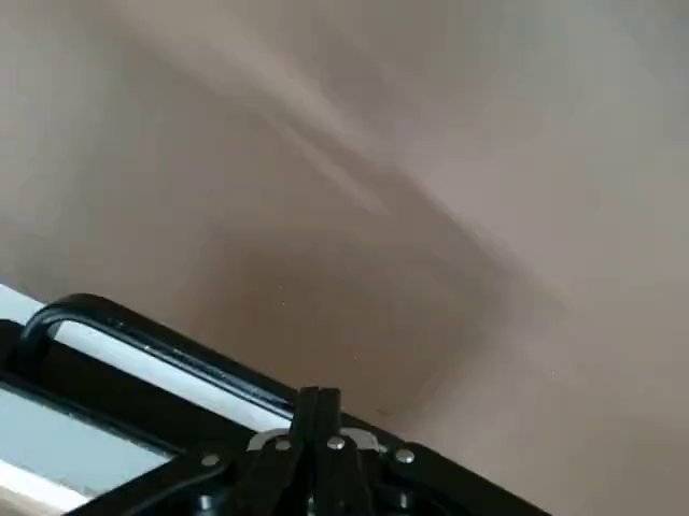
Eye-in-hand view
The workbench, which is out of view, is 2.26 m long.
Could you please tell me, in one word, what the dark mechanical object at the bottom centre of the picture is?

Gripper

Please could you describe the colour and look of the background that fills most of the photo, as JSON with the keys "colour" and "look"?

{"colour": "beige-brown", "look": "plain and blurry, with soft shadows"}

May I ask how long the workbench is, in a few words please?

2.26 m long

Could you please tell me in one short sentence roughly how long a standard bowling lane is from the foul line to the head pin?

It is about 18.3 metres (60 feet) long.

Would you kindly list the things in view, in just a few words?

Black gripper, plain beige-brown surface, pale straight-edged area

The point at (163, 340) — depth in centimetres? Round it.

14 cm

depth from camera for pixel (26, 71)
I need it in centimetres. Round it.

25 cm

